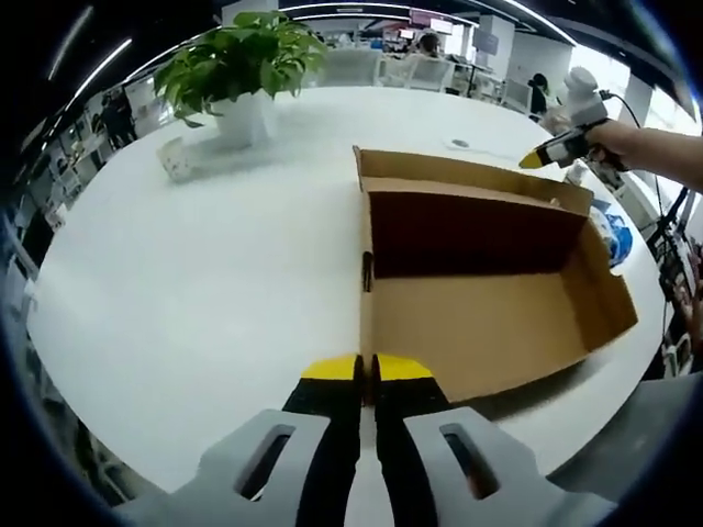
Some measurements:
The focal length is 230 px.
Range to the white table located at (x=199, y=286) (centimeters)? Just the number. 22.4
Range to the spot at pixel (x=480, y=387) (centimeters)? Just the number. 14.9
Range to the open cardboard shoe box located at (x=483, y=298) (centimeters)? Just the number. 20.5
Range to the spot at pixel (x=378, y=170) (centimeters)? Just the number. 31.3
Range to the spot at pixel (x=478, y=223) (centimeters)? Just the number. 19.4
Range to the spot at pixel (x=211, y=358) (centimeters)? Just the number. 17.6
